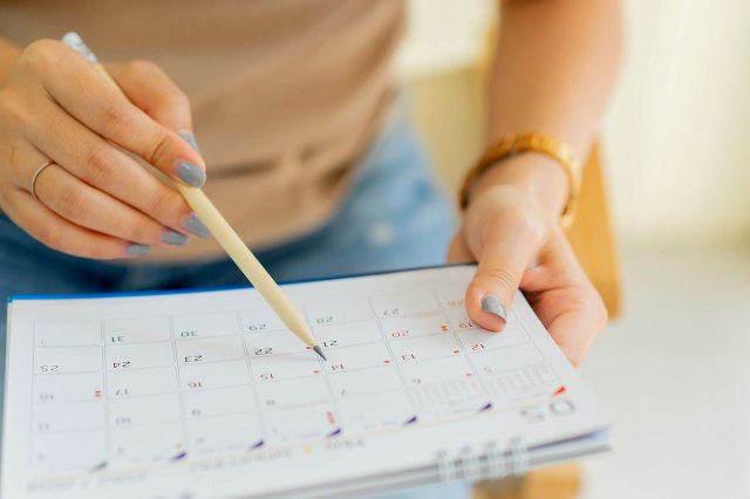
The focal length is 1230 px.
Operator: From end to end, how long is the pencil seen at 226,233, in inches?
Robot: Around 7 in
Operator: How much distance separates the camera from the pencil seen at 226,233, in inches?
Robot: Around 21 in
